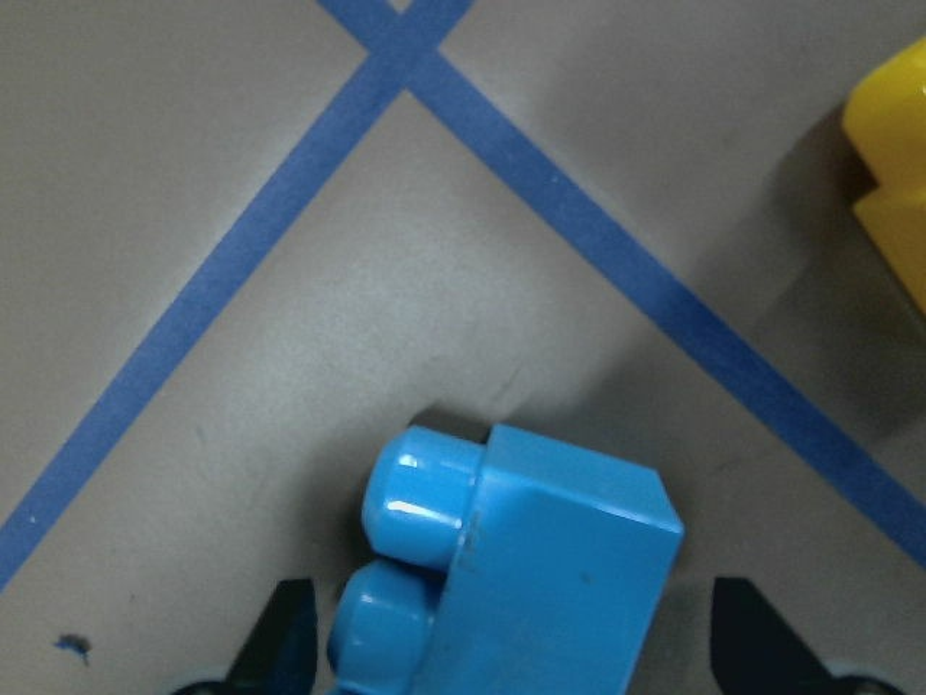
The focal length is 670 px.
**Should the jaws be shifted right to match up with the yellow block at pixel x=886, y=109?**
Yep

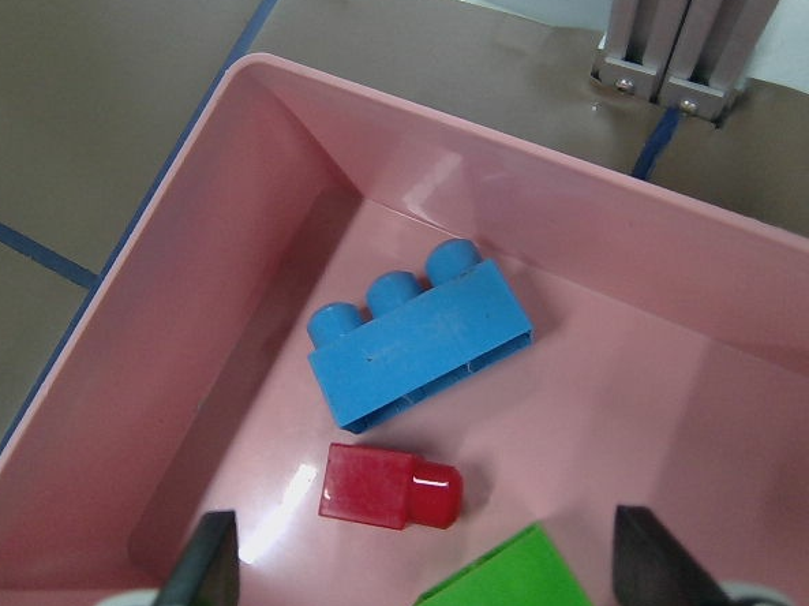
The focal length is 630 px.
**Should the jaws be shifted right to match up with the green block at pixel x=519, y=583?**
Yep

